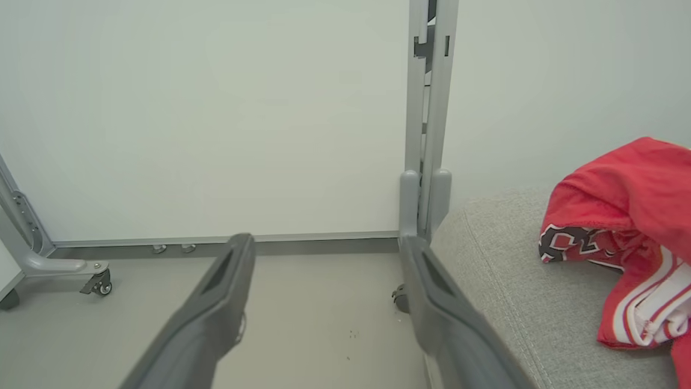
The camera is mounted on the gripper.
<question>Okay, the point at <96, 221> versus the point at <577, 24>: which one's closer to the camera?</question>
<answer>The point at <577, 24>.</answer>
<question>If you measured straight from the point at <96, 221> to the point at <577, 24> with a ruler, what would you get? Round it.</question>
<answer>Roughly 113 centimetres.</answer>
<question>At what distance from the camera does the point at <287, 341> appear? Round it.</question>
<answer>Roughly 71 centimetres.</answer>
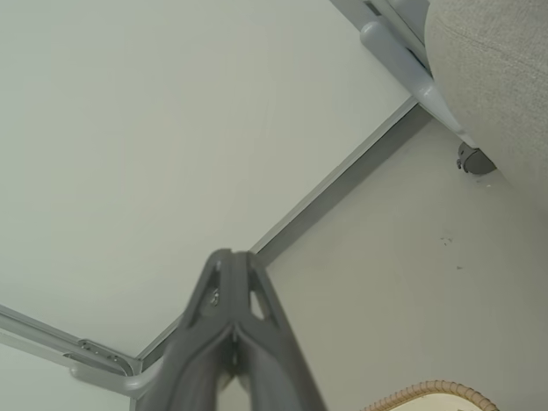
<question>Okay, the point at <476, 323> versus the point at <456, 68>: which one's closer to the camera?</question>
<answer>The point at <456, 68>.</answer>
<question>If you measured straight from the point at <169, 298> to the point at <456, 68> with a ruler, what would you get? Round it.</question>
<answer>Roughly 82 centimetres.</answer>
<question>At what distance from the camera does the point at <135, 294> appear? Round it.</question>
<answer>Roughly 99 centimetres.</answer>
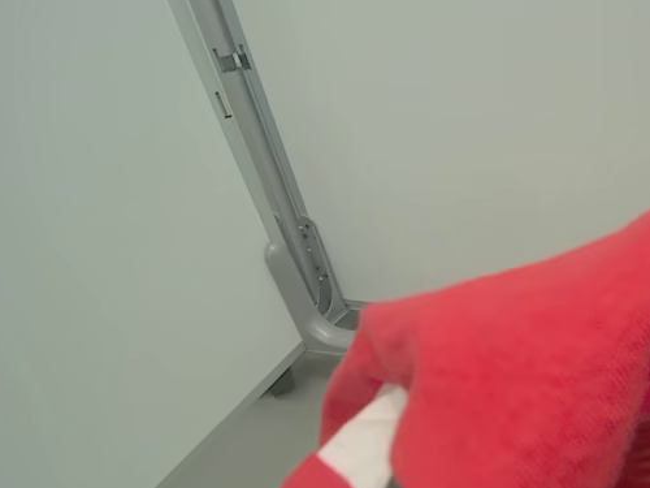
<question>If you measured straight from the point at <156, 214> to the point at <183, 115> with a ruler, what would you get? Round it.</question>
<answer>Roughly 13 centimetres.</answer>
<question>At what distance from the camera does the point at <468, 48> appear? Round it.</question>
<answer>Roughly 77 centimetres.</answer>
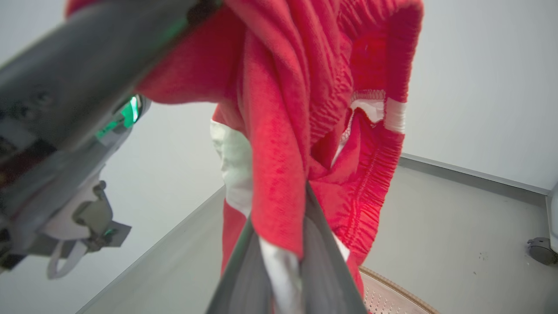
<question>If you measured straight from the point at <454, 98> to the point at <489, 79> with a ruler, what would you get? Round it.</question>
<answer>Roughly 9 centimetres.</answer>
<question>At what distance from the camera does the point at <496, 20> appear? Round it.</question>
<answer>Roughly 45 centimetres.</answer>
